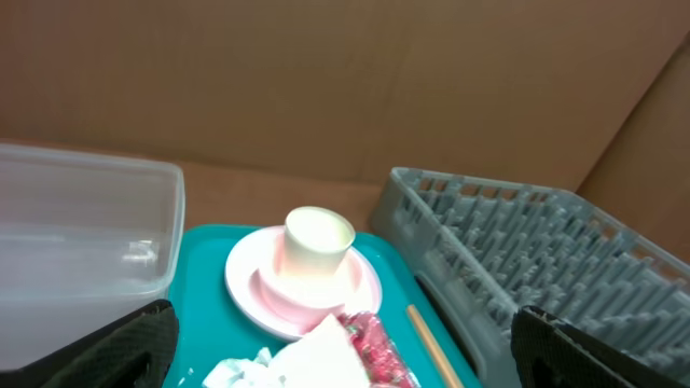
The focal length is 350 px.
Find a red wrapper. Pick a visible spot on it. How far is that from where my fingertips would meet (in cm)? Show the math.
Where the fingertips would meet: pixel (342, 319), depth ≈ 9.5 cm
Red wrapper: pixel (386, 368), depth ≈ 31.9 cm
Ahead = object depth − fingertip depth = 31.9 − 9.5 = 22.4 cm
Right of the fingertips ≈ 3.8 cm
Down from the fingertips ≈ 12.4 cm
Distance = √(ahead² + right² + down²) = √(22.4² + 3.8² + 12.4²) = 25.9 cm
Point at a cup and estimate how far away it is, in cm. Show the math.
Pixel: (319, 232)
Edge pixels: (285, 239), (349, 246)
Apparent size = √((349 − 285)² + (246 − 239)²) = 64 px
True size ≈ 6.7 cm
Distance = focal length × true size / apparent size = 350 × 6.7 / 64 = 36.6 cm
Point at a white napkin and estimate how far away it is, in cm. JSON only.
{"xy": [317, 362], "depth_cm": 30.5}
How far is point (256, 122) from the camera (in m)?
0.61
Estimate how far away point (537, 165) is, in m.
0.88
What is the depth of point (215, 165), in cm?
62.8
